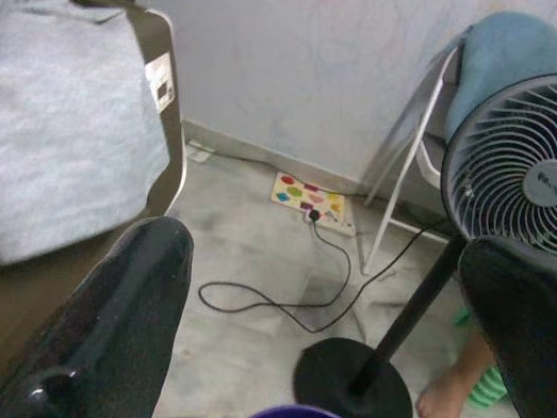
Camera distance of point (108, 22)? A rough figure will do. 327 mm
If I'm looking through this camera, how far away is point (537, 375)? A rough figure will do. 72 mm
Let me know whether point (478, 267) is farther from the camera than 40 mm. yes
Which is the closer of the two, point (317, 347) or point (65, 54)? point (65, 54)
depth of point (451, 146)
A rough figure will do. 572 mm
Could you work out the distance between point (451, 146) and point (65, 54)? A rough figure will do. 470 mm
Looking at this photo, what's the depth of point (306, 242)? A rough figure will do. 1374 mm
